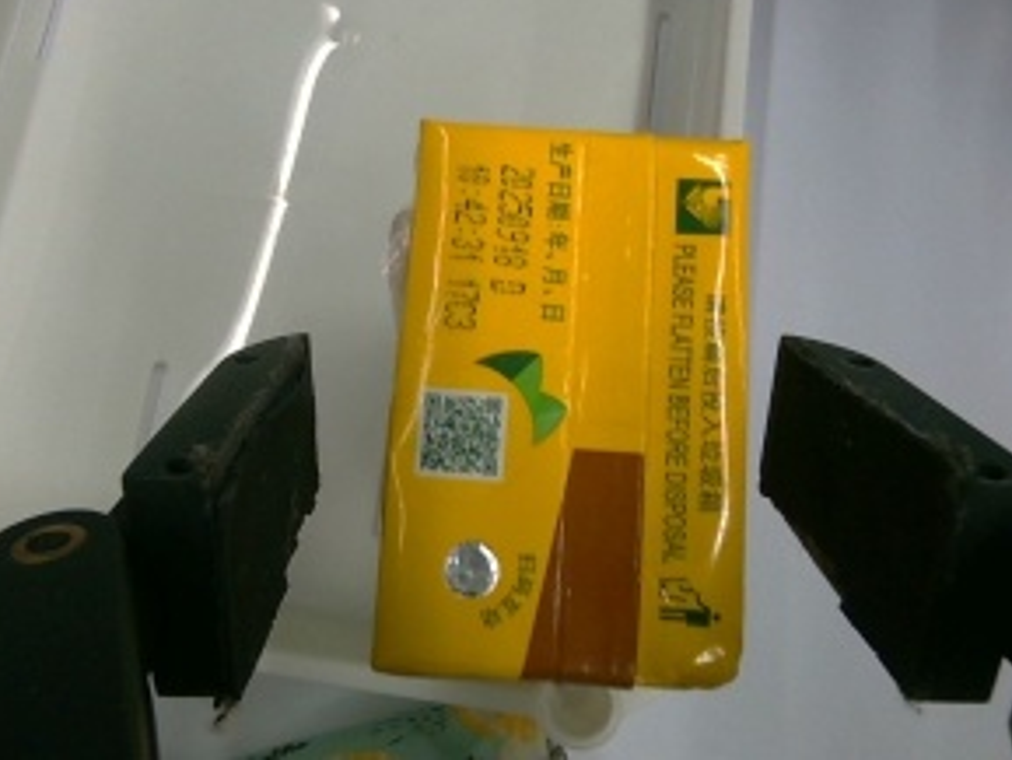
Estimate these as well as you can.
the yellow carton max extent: 64 mm
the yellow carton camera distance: 86 mm
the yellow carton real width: 41 mm
